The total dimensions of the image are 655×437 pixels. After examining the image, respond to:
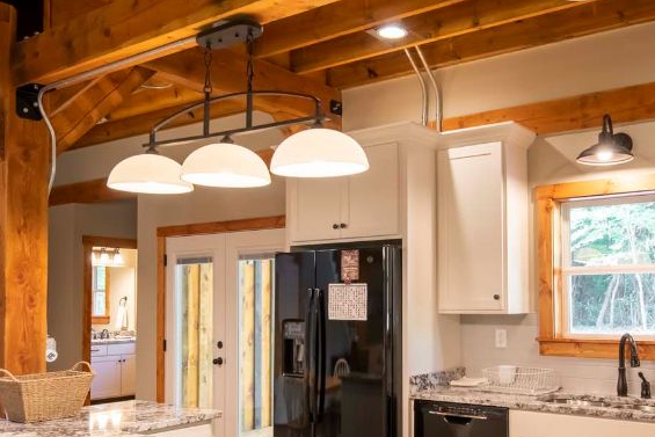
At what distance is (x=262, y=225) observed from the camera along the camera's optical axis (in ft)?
18.5

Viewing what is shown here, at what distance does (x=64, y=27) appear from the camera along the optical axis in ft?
10.6

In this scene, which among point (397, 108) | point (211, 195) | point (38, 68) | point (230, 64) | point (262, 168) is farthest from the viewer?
point (211, 195)

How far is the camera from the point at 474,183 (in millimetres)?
3979

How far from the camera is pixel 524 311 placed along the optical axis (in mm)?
3940

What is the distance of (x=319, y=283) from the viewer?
4.11 metres

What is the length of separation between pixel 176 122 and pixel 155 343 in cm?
187

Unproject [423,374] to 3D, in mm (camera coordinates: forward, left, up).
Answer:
(3905, -531, -862)

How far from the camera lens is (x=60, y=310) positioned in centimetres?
792

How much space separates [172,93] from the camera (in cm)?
536

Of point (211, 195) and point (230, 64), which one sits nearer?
point (230, 64)

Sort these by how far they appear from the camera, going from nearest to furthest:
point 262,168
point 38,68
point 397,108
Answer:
point 262,168 < point 38,68 < point 397,108

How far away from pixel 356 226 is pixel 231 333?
2145 millimetres

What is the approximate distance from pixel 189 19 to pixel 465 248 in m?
1.98

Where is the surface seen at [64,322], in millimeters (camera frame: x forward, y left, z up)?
(7864, 2770, -1125)

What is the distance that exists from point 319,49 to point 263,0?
1977mm

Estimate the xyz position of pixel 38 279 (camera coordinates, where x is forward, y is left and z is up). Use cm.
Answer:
(338, 130, -29)

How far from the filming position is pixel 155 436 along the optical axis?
262 centimetres

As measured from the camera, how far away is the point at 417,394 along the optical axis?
3.78 meters

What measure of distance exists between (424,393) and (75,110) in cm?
229

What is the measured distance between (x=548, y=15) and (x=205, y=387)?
392 centimetres

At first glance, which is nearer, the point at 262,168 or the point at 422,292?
the point at 262,168

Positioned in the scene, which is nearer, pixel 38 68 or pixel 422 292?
pixel 38 68
